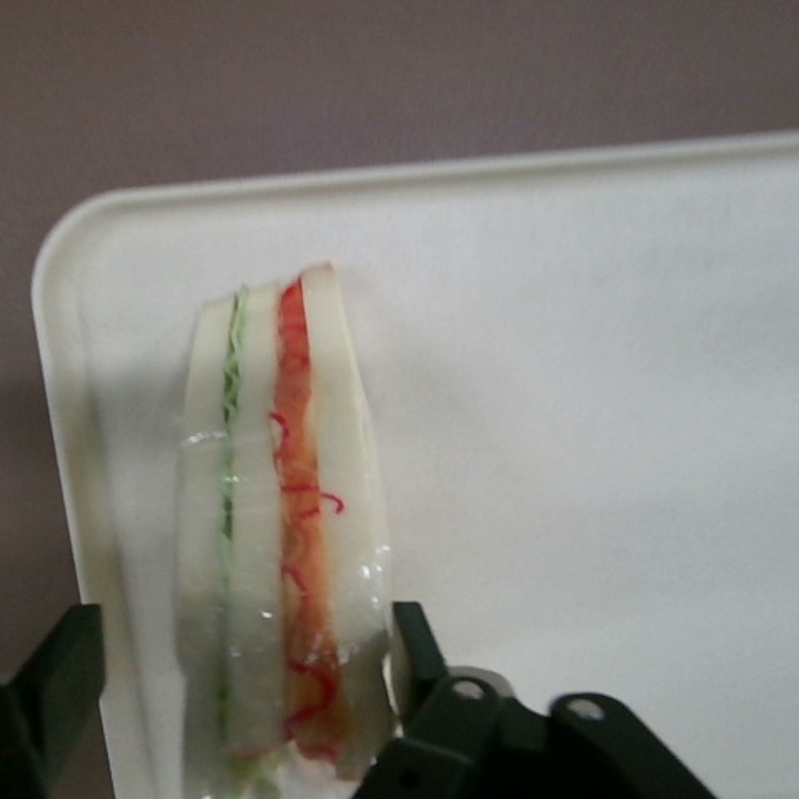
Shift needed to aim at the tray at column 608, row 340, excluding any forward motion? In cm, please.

right 10.8 / up 6.5

